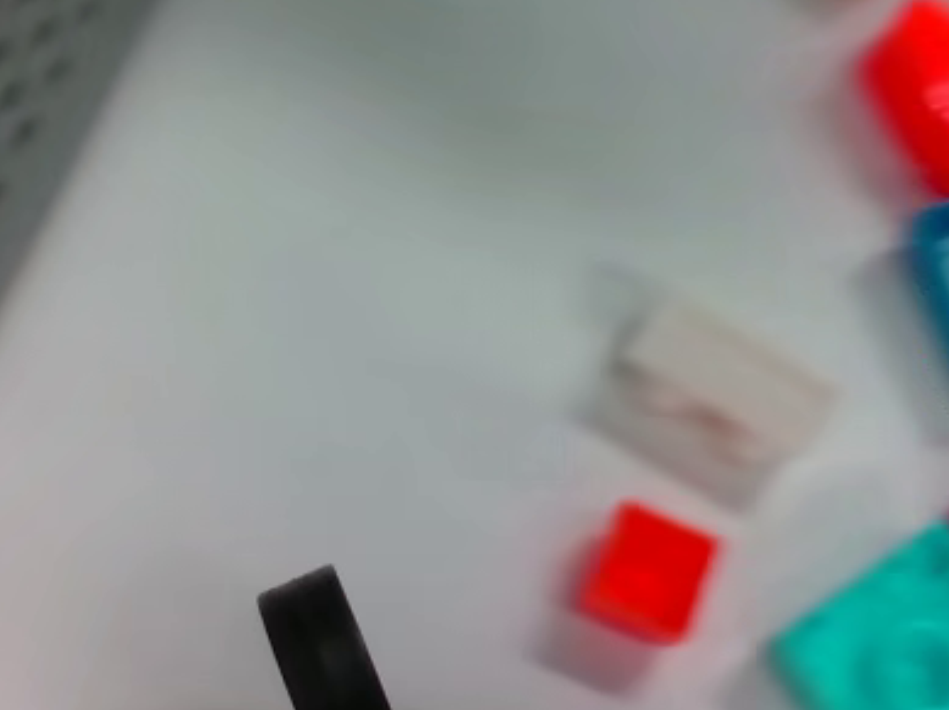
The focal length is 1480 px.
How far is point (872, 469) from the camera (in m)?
0.229
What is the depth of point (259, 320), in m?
0.232
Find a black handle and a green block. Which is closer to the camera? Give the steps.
Black handle: at (333, 684), depth ≈ 17.4 cm
Green block: at (923, 674), depth ≈ 21.0 cm
Depths: 17.4 < 21.0
Closer: black handle
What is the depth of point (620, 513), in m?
0.215
